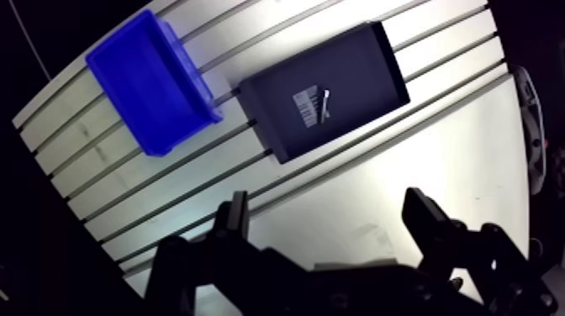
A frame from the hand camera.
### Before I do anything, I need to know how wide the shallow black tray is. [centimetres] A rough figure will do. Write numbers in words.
Thirteen centimetres.

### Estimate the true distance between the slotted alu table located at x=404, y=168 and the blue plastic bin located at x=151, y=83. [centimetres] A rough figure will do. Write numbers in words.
Forty centimetres.

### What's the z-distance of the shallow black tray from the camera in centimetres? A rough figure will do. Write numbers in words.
Forty-three centimetres.

